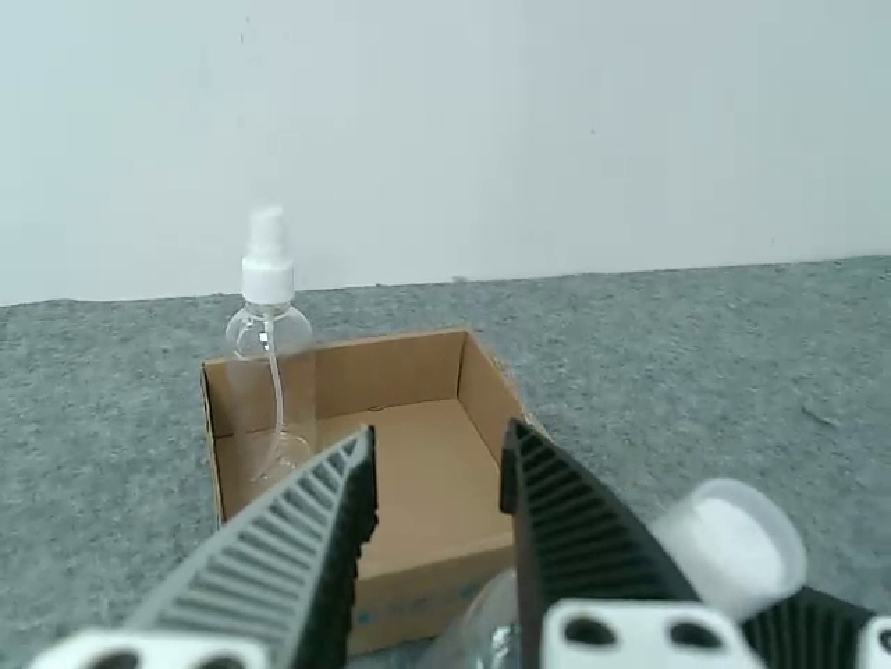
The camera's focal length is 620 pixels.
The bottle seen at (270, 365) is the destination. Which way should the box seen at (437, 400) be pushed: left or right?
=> left
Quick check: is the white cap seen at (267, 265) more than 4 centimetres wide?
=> no
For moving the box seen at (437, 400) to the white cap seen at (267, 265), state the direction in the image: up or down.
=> up
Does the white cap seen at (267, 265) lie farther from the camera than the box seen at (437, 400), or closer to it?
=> closer
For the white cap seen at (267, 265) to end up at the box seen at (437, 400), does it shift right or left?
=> right
